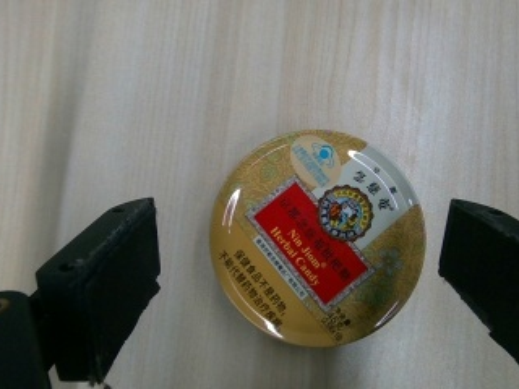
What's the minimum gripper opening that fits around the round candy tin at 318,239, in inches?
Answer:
2.7 in.
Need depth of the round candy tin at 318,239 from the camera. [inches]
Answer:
4.5 in.
